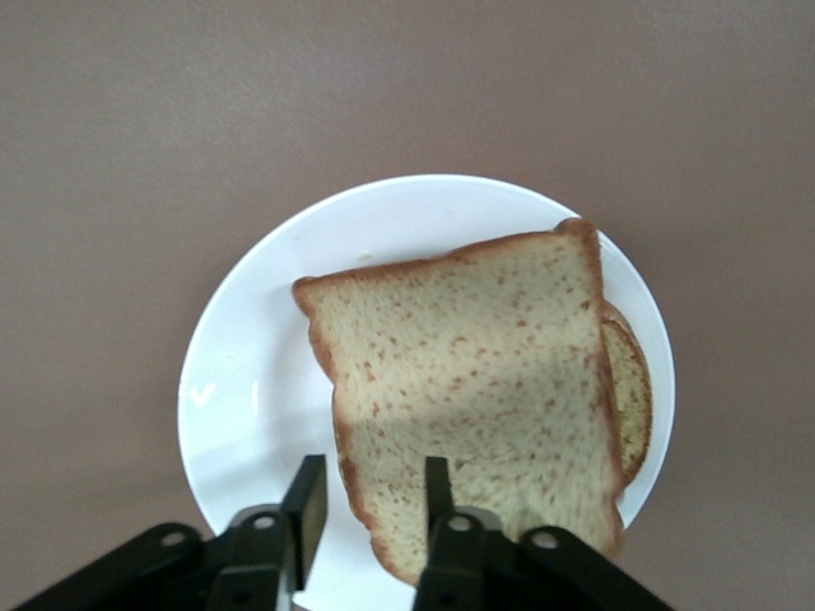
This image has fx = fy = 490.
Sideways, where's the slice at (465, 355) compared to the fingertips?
Right by 3.2 cm
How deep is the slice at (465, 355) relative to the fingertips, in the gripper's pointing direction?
2.9 cm
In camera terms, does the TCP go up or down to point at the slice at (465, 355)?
Up
